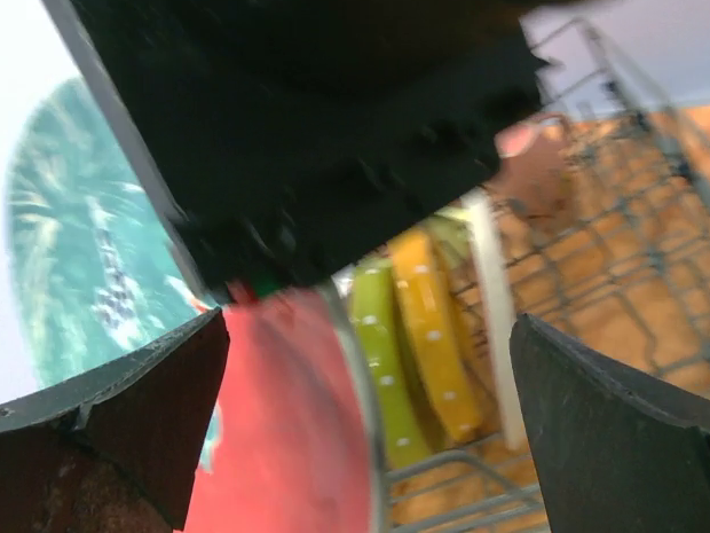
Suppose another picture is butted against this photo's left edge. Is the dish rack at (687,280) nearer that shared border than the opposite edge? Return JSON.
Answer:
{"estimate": "no"}
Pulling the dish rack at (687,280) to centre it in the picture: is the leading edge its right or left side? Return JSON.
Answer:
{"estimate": "left"}
